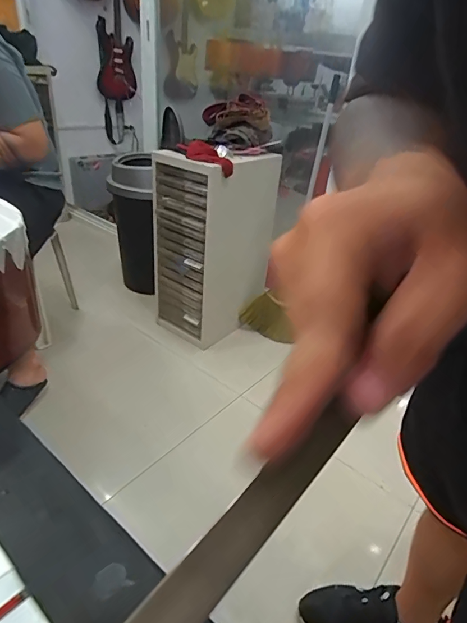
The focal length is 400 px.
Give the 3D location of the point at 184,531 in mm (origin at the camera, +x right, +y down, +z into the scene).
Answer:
(-128, 575, 1048)

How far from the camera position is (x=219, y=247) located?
4.942 feet

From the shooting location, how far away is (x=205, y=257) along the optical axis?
1.461 m

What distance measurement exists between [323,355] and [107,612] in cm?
16.3

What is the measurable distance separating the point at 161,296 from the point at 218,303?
8.83 inches

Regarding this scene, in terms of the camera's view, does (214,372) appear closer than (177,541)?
No

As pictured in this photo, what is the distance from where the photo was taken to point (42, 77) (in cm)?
232.3

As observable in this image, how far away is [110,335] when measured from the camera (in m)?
1.964

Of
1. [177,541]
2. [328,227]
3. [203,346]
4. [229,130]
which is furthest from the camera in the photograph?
[203,346]

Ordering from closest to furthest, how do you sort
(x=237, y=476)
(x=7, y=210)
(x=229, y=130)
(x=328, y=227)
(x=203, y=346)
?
(x=328, y=227) < (x=7, y=210) < (x=237, y=476) < (x=229, y=130) < (x=203, y=346)

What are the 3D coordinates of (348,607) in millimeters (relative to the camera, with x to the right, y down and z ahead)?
(236, 604, 821)

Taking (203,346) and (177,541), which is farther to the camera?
(203,346)

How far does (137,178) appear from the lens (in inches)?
65.37

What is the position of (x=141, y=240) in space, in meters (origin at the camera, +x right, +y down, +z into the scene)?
(-0.403, -0.312, 1.765)

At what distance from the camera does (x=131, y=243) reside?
69.36 inches

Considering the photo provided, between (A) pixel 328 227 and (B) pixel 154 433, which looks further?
(B) pixel 154 433

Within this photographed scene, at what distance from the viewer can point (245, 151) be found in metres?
1.448

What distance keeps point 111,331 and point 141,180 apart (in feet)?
2.450

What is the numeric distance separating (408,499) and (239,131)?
1270 millimetres

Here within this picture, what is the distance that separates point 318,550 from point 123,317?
1.400 meters

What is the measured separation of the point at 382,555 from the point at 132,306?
1533 millimetres

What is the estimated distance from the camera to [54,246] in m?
1.547

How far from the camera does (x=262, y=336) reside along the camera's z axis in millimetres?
1711
